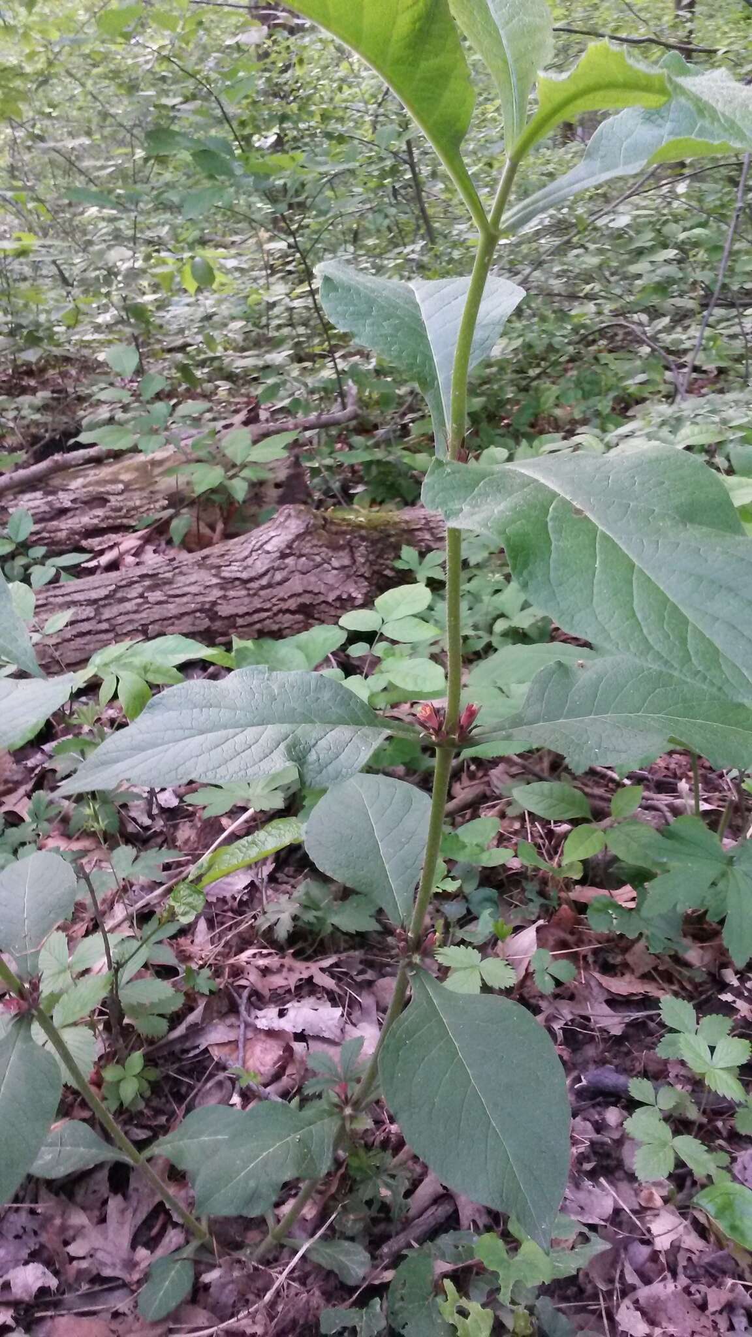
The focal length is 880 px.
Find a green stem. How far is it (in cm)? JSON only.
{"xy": [454, 689], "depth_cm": 44.0}
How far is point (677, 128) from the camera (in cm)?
33.5
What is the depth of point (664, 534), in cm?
31.0
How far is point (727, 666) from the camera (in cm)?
28.6
